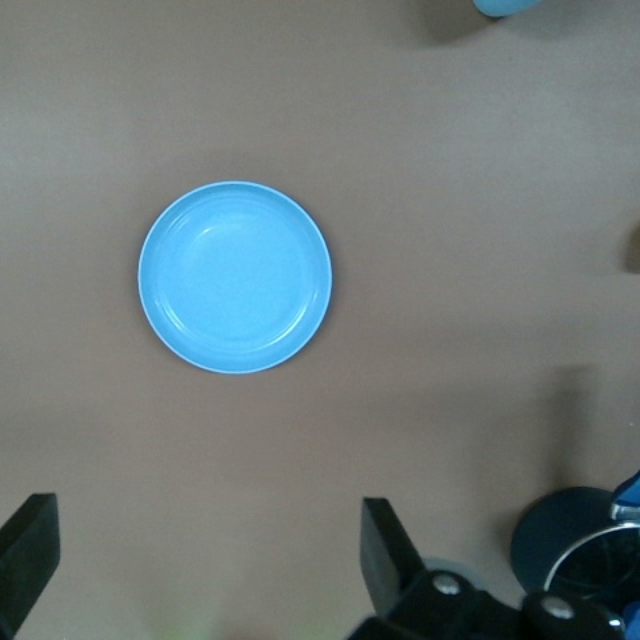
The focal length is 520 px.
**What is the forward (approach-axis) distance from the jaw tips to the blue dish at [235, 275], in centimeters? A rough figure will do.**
39

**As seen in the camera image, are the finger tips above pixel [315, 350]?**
no

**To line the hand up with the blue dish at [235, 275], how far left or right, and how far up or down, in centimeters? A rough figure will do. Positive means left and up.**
0, 6

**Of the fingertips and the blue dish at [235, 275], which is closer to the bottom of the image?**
the fingertips

